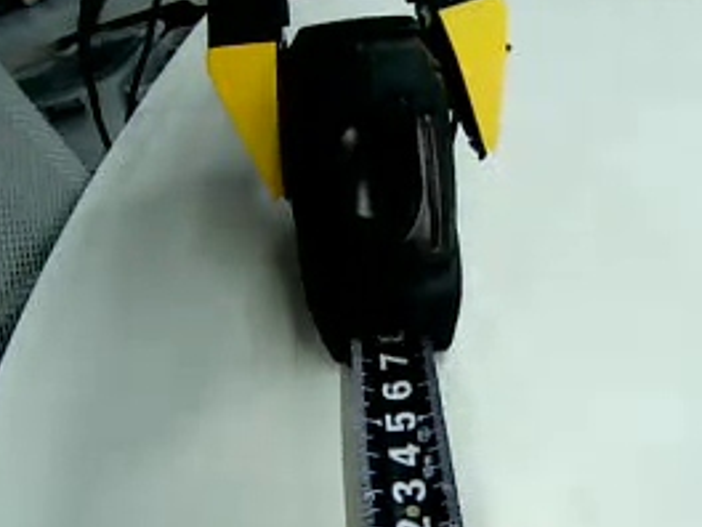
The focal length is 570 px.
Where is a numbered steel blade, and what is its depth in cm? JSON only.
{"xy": [410, 499], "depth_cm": 12.8}
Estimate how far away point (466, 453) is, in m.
0.146
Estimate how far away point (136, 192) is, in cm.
24.5
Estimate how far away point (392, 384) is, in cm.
14.9
